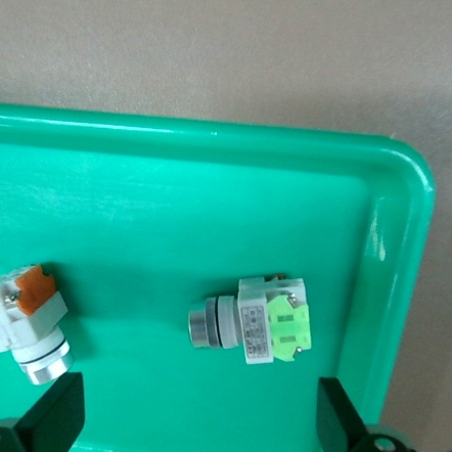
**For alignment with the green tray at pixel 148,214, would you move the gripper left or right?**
Left, judging by the image.

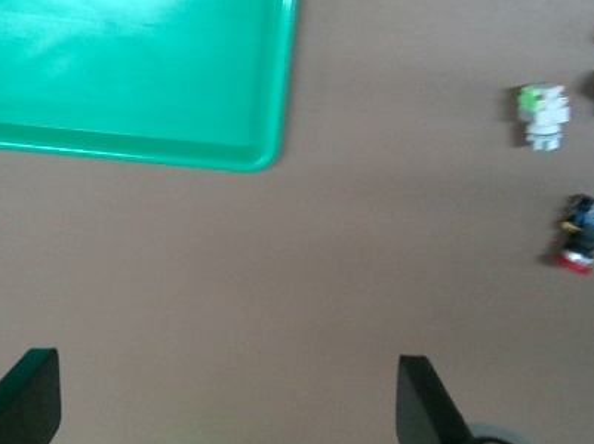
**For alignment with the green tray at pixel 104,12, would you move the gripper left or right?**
Left, judging by the image.

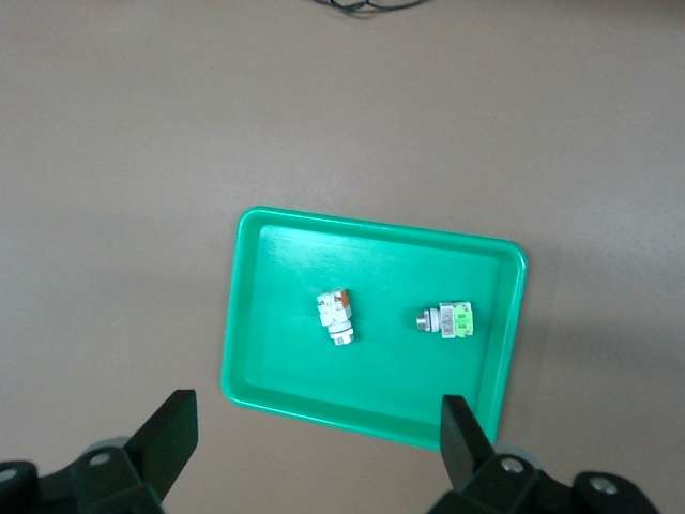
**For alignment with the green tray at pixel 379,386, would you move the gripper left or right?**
Right, judging by the image.

